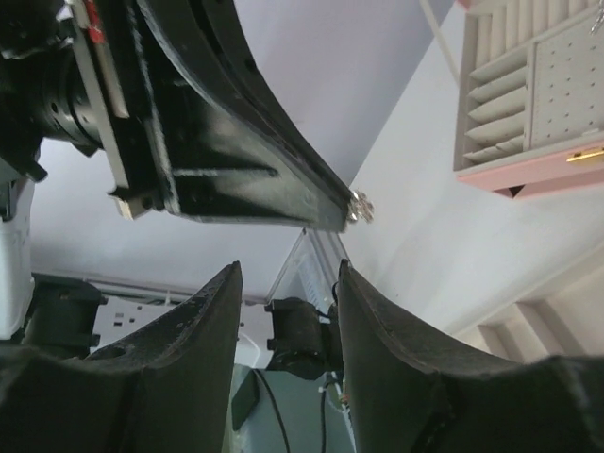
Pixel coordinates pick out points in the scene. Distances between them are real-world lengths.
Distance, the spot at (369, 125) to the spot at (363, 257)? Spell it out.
two hundred forty millimetres
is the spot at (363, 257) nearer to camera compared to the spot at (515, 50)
nope
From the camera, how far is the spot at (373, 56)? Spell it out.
six hundred twenty-six millimetres
